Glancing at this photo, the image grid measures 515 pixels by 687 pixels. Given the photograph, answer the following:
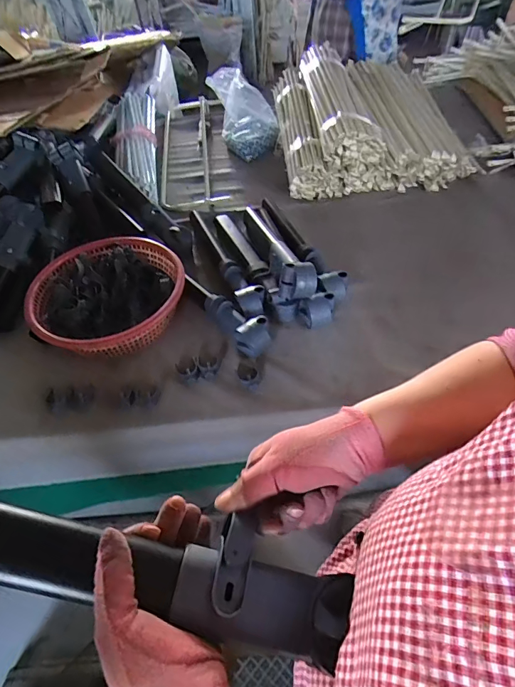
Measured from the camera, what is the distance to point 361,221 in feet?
3.576

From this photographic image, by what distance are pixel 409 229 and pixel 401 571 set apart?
3.317 ft

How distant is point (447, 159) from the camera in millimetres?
1080

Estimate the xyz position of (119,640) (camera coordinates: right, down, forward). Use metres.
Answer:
(-0.082, 0.178, 0.245)

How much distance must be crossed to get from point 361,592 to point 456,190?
1.127m

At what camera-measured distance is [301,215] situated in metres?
1.097

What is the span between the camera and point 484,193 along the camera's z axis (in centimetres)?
108.0

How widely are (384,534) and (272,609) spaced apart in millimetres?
109

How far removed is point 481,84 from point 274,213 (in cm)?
107.6

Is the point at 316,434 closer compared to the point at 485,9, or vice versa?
the point at 316,434

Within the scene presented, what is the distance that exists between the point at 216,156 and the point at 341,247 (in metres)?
0.580

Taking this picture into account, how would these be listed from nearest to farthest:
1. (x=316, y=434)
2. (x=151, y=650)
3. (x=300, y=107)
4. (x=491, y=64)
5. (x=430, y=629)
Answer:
(x=430, y=629) < (x=151, y=650) < (x=316, y=434) < (x=300, y=107) < (x=491, y=64)

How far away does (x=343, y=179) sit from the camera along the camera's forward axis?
1.093 meters

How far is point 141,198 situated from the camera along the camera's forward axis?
1.029m

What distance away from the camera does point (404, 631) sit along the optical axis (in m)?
0.191

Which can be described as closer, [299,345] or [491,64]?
[299,345]

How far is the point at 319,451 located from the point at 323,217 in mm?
893

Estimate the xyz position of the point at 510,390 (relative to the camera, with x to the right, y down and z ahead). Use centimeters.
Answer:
(20.9, 3.8, 33.8)

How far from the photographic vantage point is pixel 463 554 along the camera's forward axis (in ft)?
0.618

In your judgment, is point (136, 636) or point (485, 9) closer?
point (136, 636)

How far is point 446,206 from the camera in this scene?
1072mm

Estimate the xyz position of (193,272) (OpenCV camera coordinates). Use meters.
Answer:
(-0.153, -0.172, 0.988)

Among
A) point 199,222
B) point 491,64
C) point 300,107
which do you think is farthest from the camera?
point 491,64
